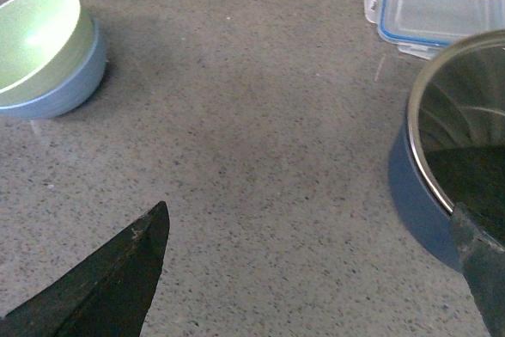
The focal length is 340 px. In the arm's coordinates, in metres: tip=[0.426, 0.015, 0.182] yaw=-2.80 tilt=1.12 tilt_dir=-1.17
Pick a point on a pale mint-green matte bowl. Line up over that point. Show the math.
Pale mint-green matte bowl: at (46, 29)
Spot straight below the gripper: (309, 303)
Gap right in the image ≈ -0.271 m
Gap up in the image ≈ 0.257 m
Image right, in the arm's axes = (cos(yaw), sin(yaw)) = (cos(-2.80), sin(-2.80)) = (-0.942, -0.335)
Image up, in the arm's axes = (-sin(yaw), cos(yaw)) = (0.335, -0.942)
Move = gap right * image right + gap up * image up = -0.271 * (-0.942, -0.335) + 0.257 * (0.335, -0.942) = (0.341, -0.151) m
New position = tip + move = (0.426, 0.015) + (0.341, -0.151) = (0.767, -0.136) m
Length of the move = sqrt(0.341^2 + (-0.151)^2) = 0.373 m
Already lined up (within 0.02 m)? 0.373 >= 0.02, so no
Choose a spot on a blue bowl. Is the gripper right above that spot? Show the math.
Blue bowl: at (69, 95)
Spot straight below the gripper: (309, 303)
Gap right in the image ≈ -0.214 m
Gap up in the image ≈ 0.165 m
Image right, in the arm's axes = (cos(yaw), sin(yaw)) = (cos(-2.80), sin(-2.80)) = (-0.942, -0.335)
Image up, in the arm's axes = (-sin(yaw), cos(yaw)) = (0.335, -0.942)
Move = gap right * image right + gap up * image up = -0.214 * (-0.942, -0.335) + 0.165 * (0.335, -0.942) = (0.257, -0.084) m
New position = tip + move = (0.426, 0.015) + (0.257, -0.084) = (0.683, -0.069) m
Length of the move = sqrt(0.257^2 + (-0.084)^2) = 0.270 m
Lined up (within 0.02 m)? 0.270 >= 0.02, so no
